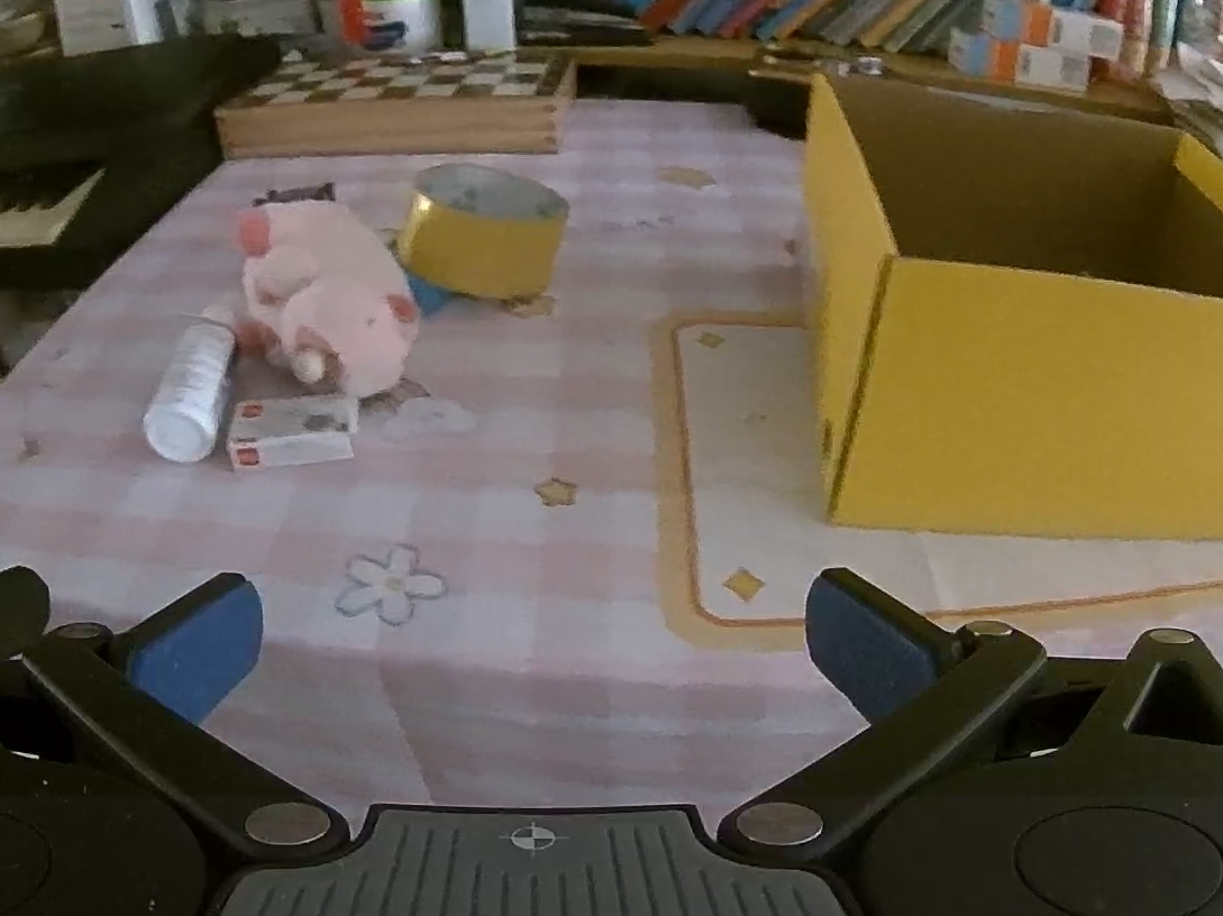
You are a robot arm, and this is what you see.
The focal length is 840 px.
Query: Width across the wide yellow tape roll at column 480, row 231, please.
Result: The wide yellow tape roll at column 480, row 231: about 80mm.
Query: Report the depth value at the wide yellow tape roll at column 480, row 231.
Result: The depth is 417mm.
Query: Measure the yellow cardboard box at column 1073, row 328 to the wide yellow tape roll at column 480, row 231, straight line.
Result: approx 280mm
